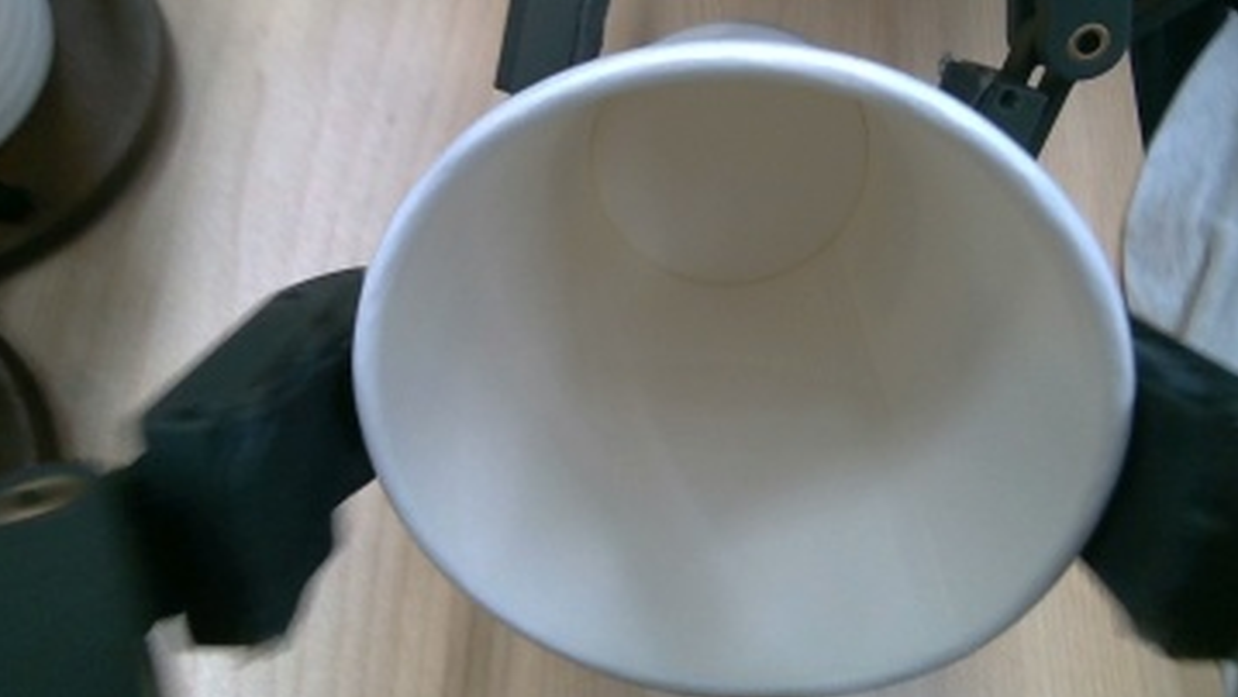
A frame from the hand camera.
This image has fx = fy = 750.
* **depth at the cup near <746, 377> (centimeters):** 11.9
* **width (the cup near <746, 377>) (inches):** 2.8
